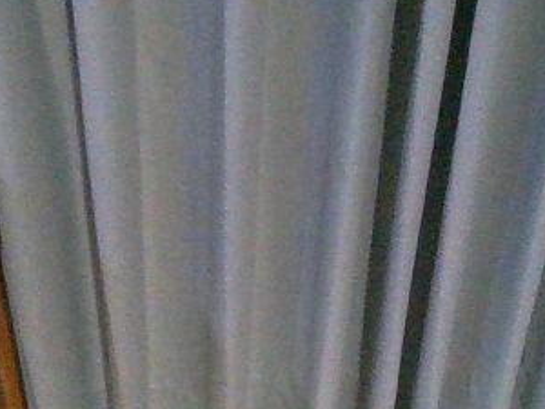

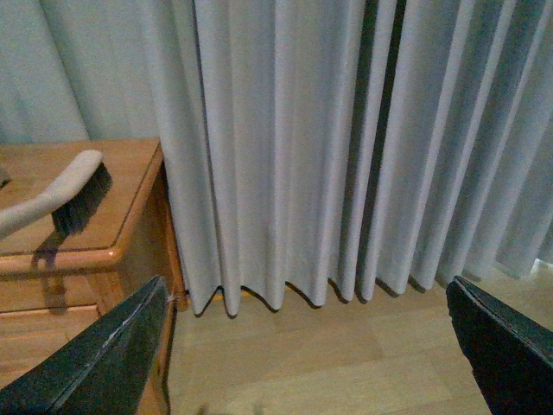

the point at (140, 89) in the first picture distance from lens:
767mm
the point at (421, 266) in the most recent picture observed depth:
1067mm
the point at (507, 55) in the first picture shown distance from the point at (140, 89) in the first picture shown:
387mm
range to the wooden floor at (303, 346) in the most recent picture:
943mm
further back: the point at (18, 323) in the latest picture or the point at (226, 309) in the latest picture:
the point at (226, 309) in the latest picture
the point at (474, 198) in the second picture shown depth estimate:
936mm
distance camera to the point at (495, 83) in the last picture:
803mm
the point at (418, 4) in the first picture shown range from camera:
755mm
